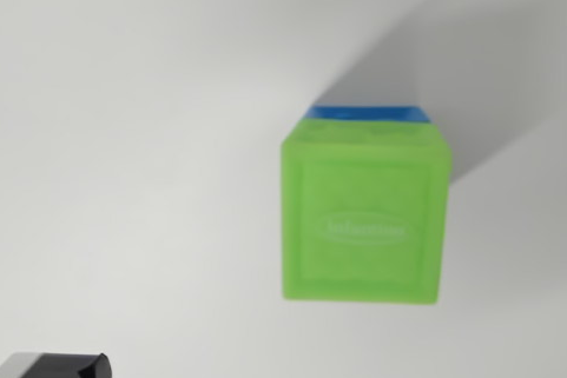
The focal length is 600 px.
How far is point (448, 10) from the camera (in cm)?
27.3
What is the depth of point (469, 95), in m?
0.284
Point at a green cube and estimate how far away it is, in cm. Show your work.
Pixel: (367, 170)
Opposite edges: (282, 205), (444, 205)
Size in pixels = 444 - 282 = 162 px
Actual size ≈ 5.3 cm
Depth = focal length × actual size / size in pixels = 600 × 5.3 / 162 = 19.6 cm
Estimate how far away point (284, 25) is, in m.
0.276
